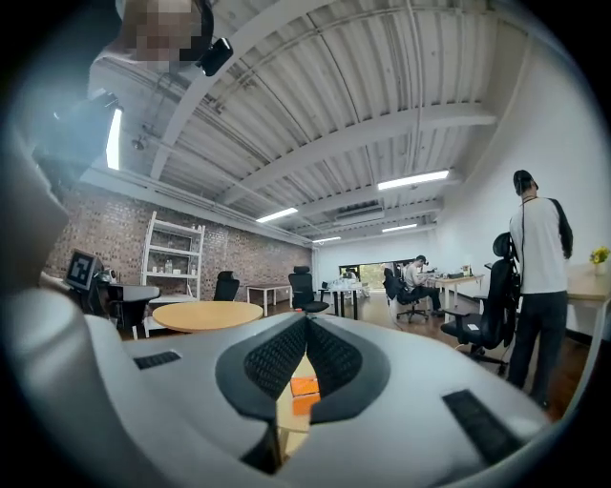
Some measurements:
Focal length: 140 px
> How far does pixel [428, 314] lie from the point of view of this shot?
223 centimetres
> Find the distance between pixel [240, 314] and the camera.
111 centimetres
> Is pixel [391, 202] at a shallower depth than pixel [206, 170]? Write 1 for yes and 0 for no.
0
